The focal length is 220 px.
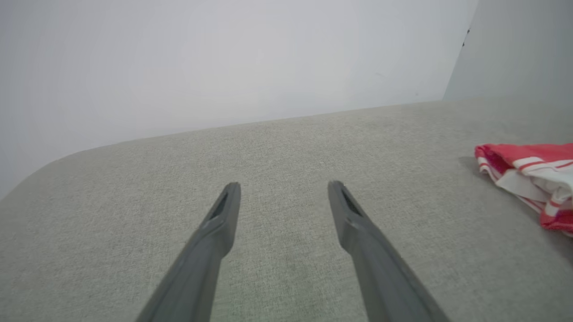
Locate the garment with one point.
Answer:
(528,174)

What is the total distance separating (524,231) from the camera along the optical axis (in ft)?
0.614

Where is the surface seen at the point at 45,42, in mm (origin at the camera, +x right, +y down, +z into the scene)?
(-464, -215, 398)

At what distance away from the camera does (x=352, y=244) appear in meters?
0.075

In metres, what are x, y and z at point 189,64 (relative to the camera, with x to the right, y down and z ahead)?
(-0.216, -0.198, 0.490)

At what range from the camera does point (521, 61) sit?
611mm

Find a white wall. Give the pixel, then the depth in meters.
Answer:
(223, 58), 0.502 meters

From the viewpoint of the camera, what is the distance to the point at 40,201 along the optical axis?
269mm

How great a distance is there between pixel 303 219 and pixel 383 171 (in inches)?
4.59

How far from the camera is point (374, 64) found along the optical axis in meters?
0.602

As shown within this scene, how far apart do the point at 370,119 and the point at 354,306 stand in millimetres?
296

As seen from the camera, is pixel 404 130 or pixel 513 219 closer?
pixel 513 219

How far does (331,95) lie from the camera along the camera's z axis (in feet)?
2.031

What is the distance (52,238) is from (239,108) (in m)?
0.428

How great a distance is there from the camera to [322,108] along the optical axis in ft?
2.073

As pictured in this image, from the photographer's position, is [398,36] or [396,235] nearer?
[396,235]

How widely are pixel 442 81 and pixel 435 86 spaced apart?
2.6cm

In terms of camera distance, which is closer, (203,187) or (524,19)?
(203,187)

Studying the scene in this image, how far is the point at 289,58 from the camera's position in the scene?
21.22 inches
